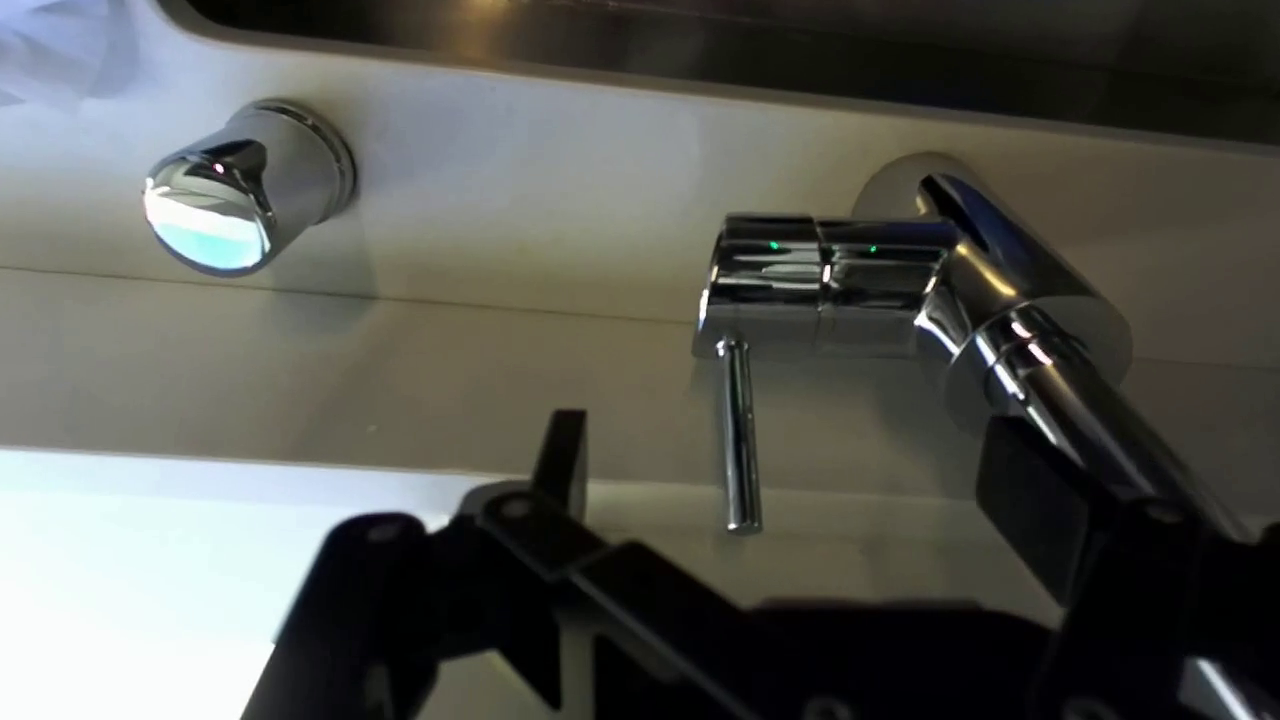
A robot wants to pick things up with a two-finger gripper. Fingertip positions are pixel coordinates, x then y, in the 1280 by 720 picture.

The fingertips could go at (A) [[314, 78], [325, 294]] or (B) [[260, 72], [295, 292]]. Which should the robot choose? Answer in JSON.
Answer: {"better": "B", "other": "slips"}

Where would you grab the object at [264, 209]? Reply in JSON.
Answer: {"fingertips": [[177, 104], [328, 252]]}

